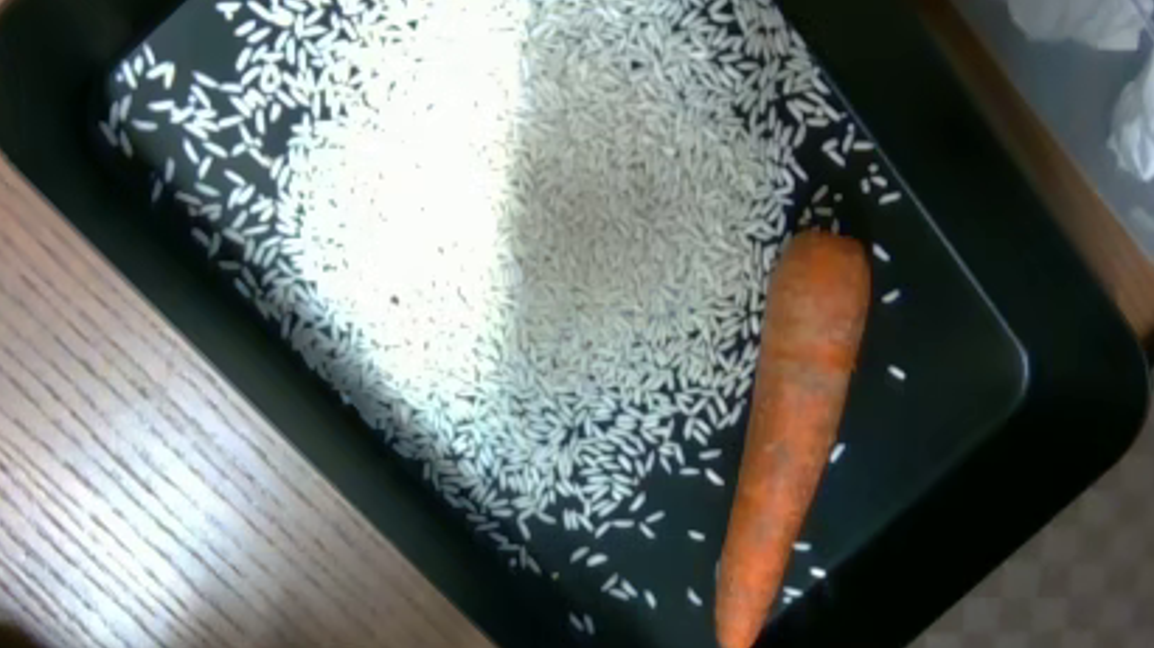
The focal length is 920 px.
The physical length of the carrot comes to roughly 11.9 centimeters.
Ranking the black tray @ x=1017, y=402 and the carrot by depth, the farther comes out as the black tray.
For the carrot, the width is 2.3 centimeters.
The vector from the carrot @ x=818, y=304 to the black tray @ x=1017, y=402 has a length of 9.0 centimeters.
